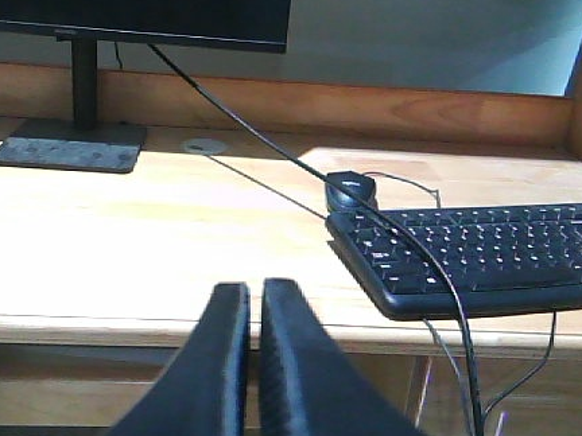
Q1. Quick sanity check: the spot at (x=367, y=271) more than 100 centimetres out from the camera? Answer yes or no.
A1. No

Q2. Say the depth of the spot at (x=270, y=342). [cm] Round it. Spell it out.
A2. Ten centimetres

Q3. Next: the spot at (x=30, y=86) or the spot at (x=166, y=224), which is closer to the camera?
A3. The spot at (x=166, y=224)

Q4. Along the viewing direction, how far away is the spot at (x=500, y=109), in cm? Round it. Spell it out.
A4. One hundred eleven centimetres

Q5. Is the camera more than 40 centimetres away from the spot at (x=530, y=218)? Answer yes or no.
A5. Yes

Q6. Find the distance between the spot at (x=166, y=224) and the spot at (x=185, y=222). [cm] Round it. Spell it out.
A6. Two centimetres

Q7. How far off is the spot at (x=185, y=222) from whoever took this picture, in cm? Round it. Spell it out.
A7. Seventy-three centimetres

